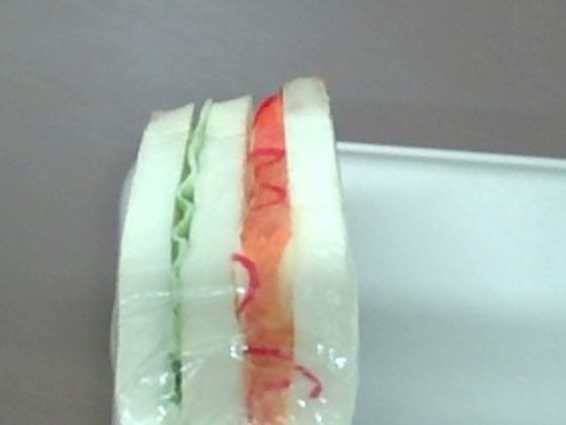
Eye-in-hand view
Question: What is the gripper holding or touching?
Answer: No gripper is visible

Question: nearer the camera? the point at (203, 96) or the point at (217, 371)
Answer: The closer one is the point at (217, 371).

Question: Which is at less depth: the sandwich at (241, 359) or the point at (265, 61)?
Answer: The sandwich at (241, 359) is the nearer one.

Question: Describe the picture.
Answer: A sandwich in clear plastic wrap, with green and orange-red fillings between white bread, is in front of a white tray-like object against a plain grey-brown background.

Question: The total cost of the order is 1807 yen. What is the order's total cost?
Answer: 1807 yen

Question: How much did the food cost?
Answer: I can't tell the food's price from the photo.

